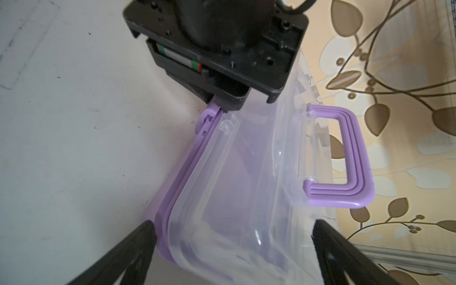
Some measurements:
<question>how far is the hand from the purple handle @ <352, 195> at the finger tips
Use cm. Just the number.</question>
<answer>10.7</answer>
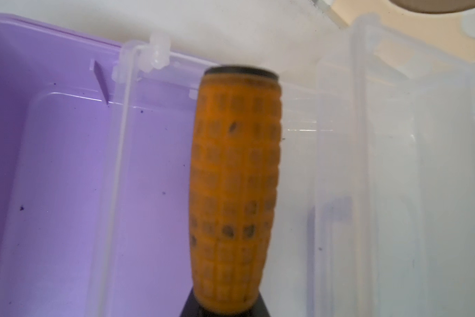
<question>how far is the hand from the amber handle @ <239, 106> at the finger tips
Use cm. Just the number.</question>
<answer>7.2</answer>
